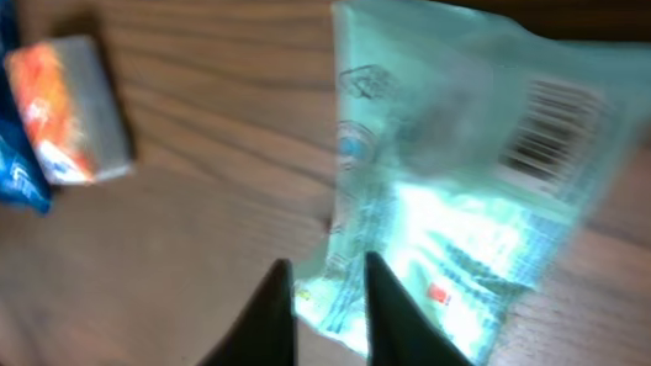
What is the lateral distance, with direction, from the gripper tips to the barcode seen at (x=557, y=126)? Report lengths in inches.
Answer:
2.2 inches right
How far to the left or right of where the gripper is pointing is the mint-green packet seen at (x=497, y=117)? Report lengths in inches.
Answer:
1.8 inches right
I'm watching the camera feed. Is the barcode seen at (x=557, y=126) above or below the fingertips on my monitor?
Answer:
above
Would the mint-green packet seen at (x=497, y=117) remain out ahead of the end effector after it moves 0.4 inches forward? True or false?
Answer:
true
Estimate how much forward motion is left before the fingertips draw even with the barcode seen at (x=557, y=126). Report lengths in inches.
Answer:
approx. 0.6 inches
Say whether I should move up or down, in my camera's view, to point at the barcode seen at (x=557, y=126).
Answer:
up
